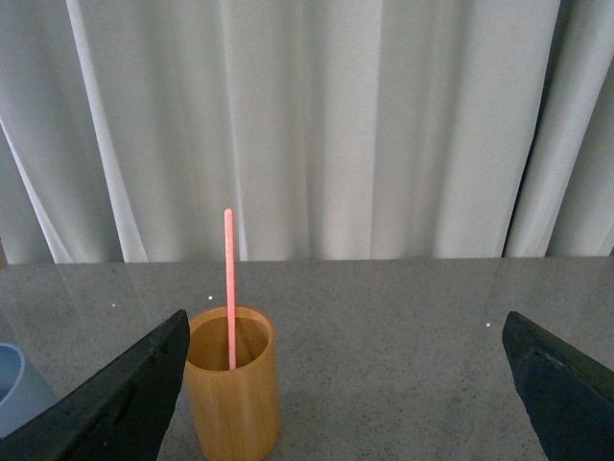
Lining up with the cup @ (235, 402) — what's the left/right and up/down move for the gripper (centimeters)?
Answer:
6.5 centimeters left, 19.4 centimeters down
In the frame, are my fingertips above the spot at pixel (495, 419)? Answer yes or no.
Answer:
yes
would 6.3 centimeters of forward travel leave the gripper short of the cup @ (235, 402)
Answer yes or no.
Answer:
yes
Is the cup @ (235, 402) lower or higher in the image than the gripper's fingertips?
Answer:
lower
